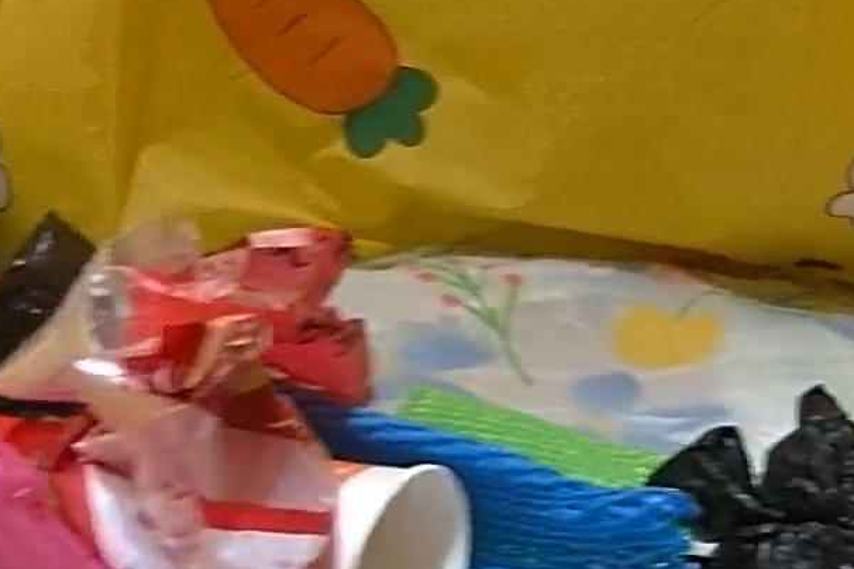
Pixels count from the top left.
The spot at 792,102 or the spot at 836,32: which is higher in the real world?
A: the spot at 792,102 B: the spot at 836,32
B: the spot at 836,32
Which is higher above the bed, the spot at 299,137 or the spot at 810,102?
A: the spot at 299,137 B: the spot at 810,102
B: the spot at 810,102
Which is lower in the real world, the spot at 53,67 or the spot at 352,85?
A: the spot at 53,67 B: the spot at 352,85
B: the spot at 352,85
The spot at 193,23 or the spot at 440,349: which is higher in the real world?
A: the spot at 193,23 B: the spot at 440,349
A: the spot at 193,23
